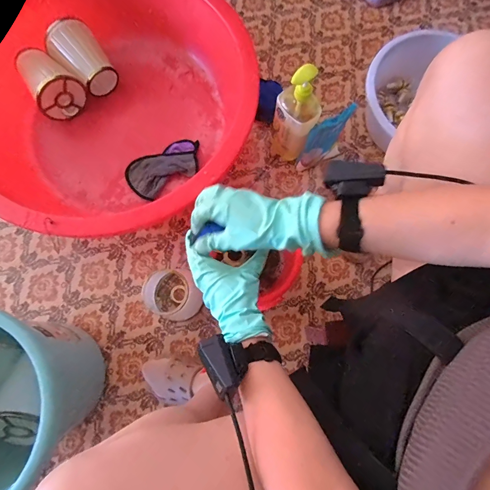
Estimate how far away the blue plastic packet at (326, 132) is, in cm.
76.4
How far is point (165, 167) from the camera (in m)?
0.785
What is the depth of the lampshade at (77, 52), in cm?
80.9
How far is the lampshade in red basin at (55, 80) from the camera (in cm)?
79.7
